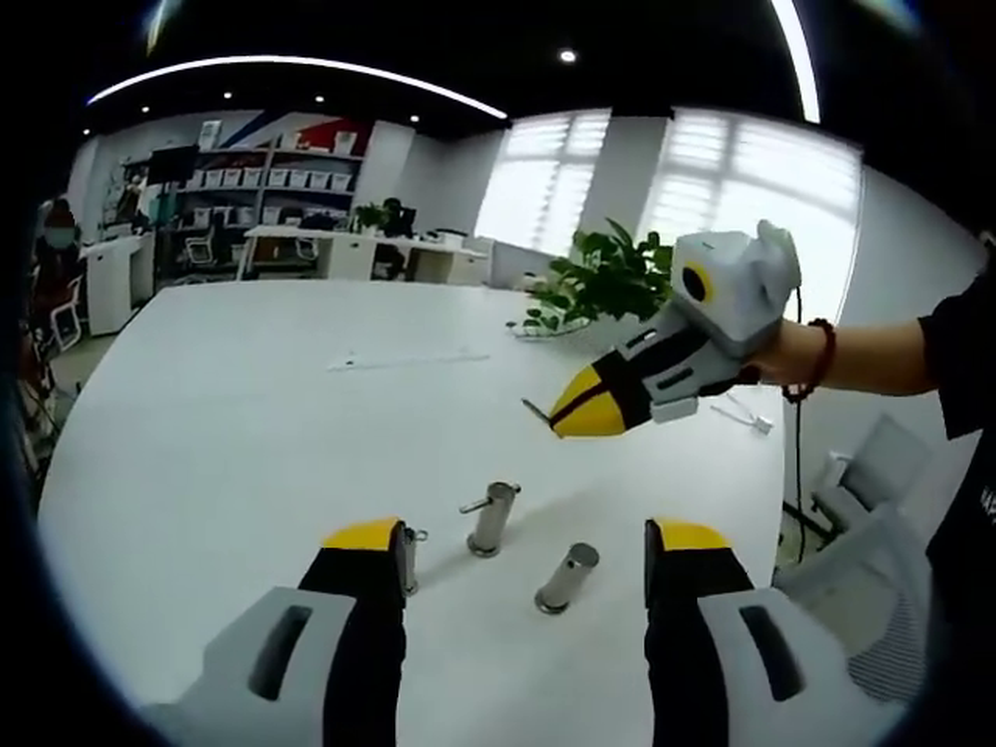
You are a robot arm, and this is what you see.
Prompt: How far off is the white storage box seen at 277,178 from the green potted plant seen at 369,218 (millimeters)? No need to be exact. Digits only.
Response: 2284

